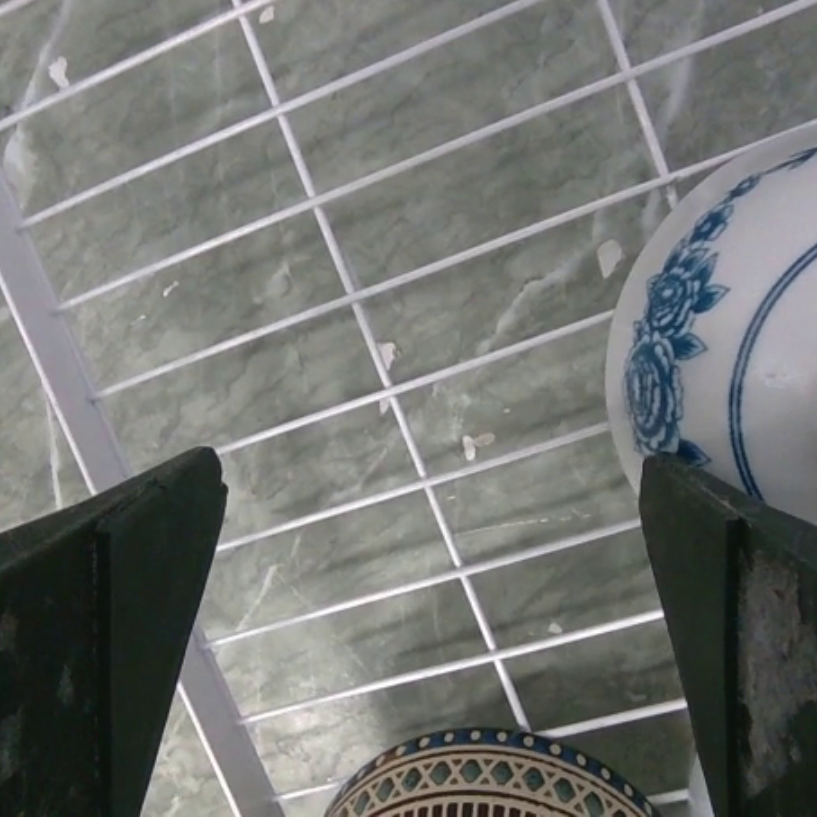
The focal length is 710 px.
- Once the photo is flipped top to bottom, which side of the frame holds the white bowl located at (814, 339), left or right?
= right
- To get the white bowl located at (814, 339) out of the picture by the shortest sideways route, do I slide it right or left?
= right
